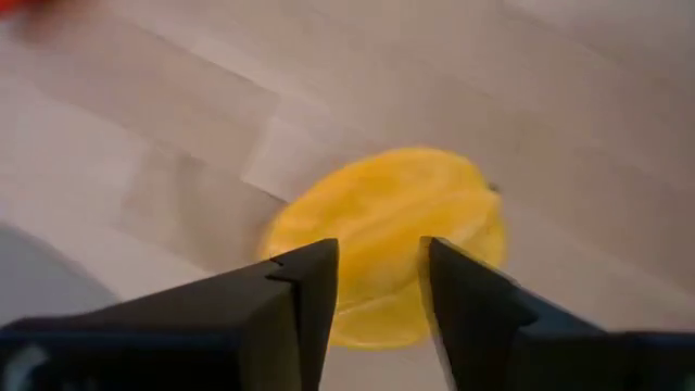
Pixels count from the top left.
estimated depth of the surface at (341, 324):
126 mm
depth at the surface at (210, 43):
170 mm
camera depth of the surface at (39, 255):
167 mm
